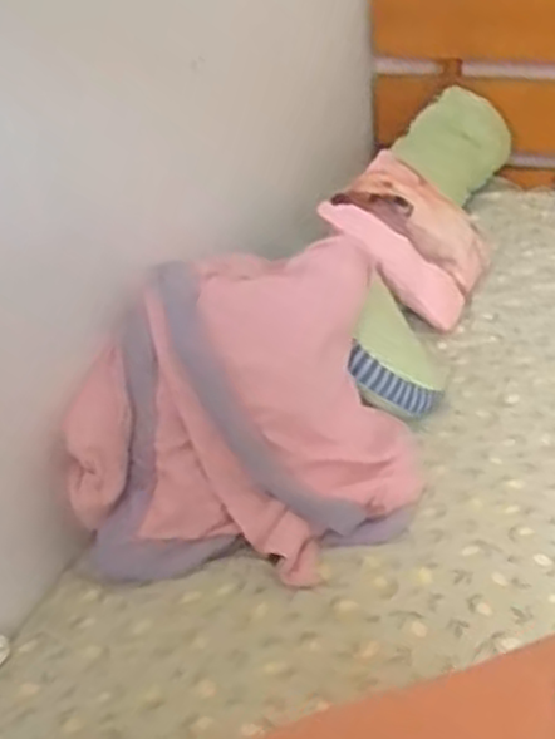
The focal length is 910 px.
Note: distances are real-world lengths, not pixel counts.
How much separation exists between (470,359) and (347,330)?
32.5 centimetres

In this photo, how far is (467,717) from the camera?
9.57 inches

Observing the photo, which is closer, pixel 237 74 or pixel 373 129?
pixel 237 74

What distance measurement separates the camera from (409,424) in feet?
4.464

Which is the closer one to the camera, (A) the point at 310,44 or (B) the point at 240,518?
(B) the point at 240,518

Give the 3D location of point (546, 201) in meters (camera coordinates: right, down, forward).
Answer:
(0.564, -0.346, 1.955)

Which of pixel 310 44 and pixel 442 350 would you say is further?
pixel 310 44

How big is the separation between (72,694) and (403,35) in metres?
1.509

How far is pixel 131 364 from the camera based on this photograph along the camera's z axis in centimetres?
127.4

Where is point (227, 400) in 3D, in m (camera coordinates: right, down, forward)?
(-0.064, 0.044, 1.232)

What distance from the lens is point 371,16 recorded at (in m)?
2.026

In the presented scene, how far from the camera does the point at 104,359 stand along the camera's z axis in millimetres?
1279

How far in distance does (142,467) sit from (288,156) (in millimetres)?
953

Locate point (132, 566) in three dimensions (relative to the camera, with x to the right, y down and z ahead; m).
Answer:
(-0.190, 0.257, 1.191)

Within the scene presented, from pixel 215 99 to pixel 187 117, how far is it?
10.0cm

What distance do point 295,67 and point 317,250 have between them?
2.387ft

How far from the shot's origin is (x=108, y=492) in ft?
3.940

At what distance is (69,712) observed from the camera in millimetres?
1035

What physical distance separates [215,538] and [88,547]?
0.180m

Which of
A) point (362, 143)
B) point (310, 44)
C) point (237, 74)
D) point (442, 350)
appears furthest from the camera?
point (362, 143)

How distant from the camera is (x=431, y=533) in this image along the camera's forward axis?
3.914ft

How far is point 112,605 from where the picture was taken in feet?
3.823

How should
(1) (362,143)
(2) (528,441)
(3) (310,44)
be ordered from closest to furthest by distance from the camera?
1. (2) (528,441)
2. (3) (310,44)
3. (1) (362,143)
